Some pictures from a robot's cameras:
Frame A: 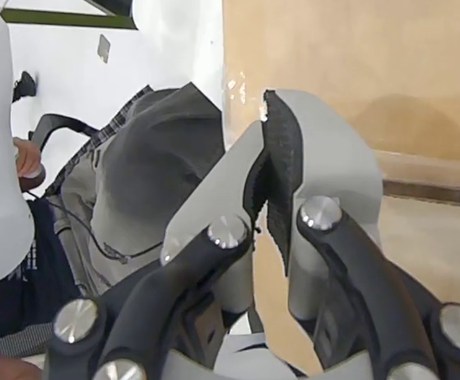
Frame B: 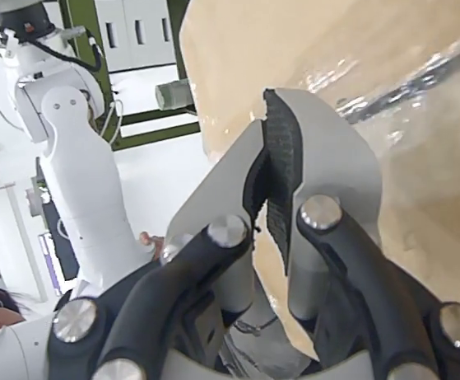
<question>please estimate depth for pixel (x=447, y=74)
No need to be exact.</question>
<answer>10 centimetres</answer>
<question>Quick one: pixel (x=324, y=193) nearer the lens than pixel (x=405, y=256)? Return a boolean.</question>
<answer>True</answer>
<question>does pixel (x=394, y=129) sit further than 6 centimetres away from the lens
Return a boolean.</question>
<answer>True</answer>
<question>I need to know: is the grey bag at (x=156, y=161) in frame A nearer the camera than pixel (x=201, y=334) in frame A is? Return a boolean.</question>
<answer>False</answer>
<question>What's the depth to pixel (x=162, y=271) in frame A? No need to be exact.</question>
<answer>8 centimetres</answer>
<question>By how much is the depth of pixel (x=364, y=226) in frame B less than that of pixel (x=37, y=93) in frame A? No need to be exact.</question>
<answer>285 centimetres</answer>
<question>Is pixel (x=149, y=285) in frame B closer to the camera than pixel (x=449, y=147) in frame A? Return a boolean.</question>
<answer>True</answer>
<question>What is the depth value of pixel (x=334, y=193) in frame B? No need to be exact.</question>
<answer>9 centimetres</answer>
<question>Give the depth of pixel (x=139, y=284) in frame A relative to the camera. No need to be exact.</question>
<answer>8 centimetres</answer>
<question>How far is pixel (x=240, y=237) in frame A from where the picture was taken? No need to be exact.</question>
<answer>9 centimetres</answer>
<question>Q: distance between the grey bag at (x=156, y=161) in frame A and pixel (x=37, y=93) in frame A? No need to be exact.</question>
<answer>273 centimetres</answer>
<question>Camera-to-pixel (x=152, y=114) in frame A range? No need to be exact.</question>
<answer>63 centimetres</answer>
